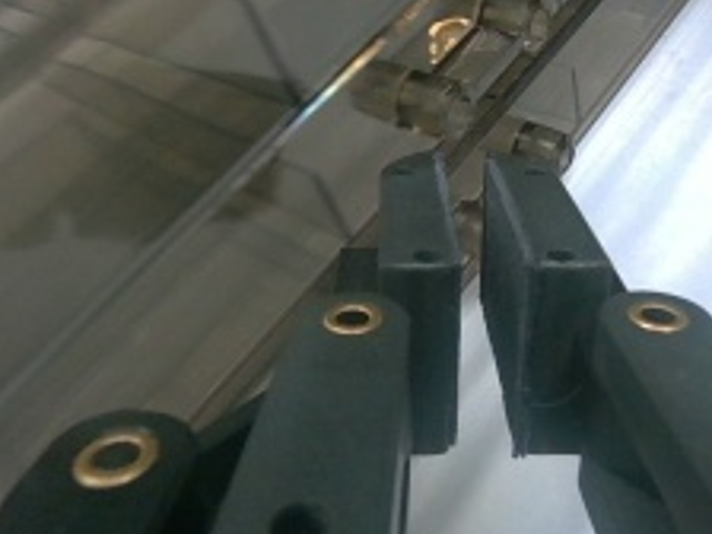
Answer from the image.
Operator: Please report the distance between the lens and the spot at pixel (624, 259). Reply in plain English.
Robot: In this image, the depth of the spot at pixel (624, 259) is roughly 15 cm.
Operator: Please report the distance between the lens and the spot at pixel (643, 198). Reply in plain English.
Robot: In this image, the depth of the spot at pixel (643, 198) is roughly 15 cm.
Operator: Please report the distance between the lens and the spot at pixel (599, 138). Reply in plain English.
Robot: In this image, the depth of the spot at pixel (599, 138) is roughly 17 cm.
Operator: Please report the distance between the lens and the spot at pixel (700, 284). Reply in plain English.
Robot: In this image, the depth of the spot at pixel (700, 284) is roughly 14 cm.
